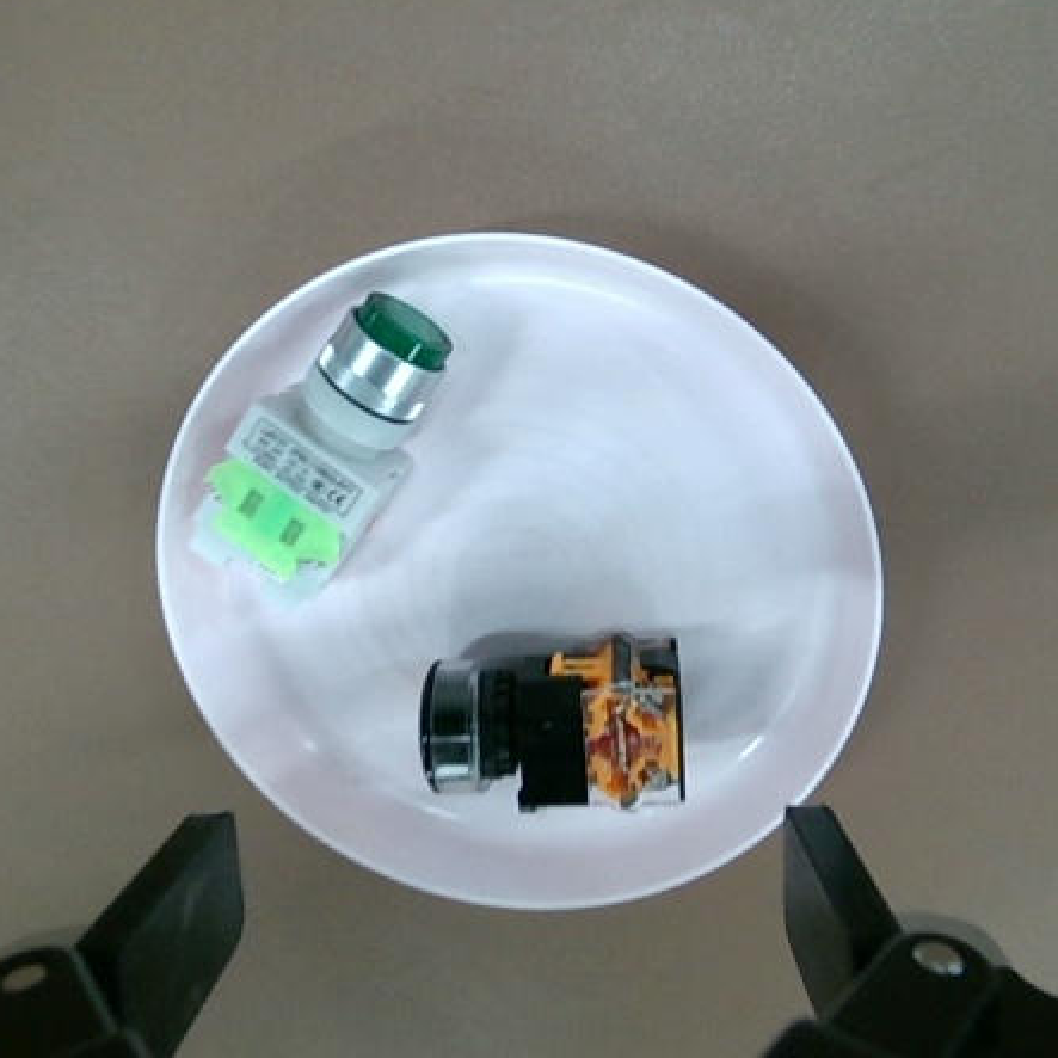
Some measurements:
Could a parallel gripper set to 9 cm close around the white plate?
No.
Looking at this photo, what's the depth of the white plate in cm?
About 23.6 cm.
